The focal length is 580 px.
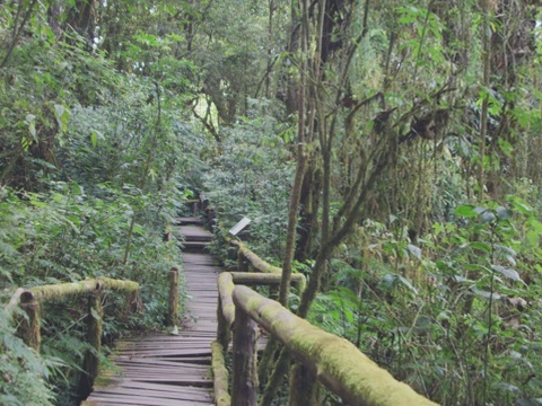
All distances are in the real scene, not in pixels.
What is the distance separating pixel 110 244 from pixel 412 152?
4909 mm

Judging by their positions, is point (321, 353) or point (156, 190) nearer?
point (321, 353)

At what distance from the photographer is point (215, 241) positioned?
48.9 ft

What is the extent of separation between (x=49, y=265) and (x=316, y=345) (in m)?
3.78

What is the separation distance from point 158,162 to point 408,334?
7563mm

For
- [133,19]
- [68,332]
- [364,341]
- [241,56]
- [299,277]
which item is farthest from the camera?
[241,56]

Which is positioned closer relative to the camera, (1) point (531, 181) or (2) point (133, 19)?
(1) point (531, 181)

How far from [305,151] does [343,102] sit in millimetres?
644

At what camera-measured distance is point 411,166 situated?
12.9ft

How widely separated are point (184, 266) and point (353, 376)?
11.6 m

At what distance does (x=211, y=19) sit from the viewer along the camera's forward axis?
71.2ft

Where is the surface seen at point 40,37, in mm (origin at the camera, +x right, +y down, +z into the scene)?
(-2034, -1457, 4998)

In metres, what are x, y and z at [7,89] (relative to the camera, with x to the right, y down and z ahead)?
(-1.95, -0.84, 4.18)

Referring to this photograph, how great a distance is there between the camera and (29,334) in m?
3.68

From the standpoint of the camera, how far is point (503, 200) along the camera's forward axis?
698cm

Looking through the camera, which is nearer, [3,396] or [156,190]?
[3,396]

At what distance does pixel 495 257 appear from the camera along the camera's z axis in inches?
165

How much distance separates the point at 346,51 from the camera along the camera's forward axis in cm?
532

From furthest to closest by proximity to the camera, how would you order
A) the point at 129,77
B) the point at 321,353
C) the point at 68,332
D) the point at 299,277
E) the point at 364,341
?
1. the point at 129,77
2. the point at 299,277
3. the point at 68,332
4. the point at 364,341
5. the point at 321,353

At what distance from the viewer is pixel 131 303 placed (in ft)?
25.4

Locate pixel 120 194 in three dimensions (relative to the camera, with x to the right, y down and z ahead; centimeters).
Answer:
(-230, -13, 871)

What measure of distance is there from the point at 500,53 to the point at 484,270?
5117mm

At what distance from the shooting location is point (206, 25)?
74.9 feet
